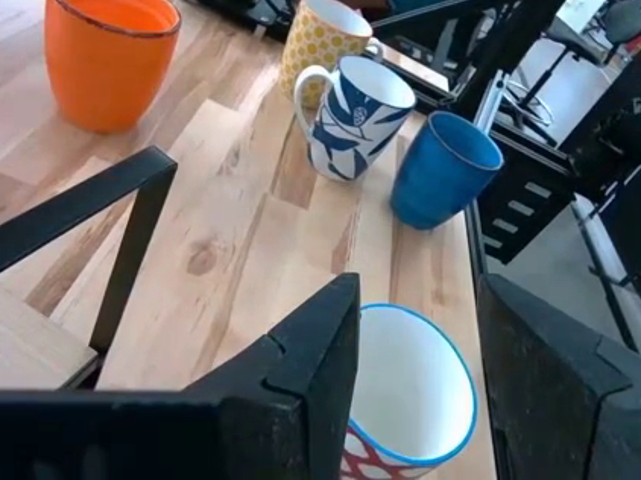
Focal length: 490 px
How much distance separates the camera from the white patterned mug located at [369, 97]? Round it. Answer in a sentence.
The camera sees the white patterned mug located at [369, 97] at a depth of 45 cm.
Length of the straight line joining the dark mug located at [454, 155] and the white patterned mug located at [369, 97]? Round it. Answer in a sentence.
A string stretched from the dark mug located at [454, 155] to the white patterned mug located at [369, 97] would measure 9 cm.
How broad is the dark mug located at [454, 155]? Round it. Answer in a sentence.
A grasp on the dark mug located at [454, 155] requires a jaw opening of about 8 cm.
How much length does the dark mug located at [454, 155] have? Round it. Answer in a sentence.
The object referred to as the dark mug located at [454, 155] is roughly 12 cm long.
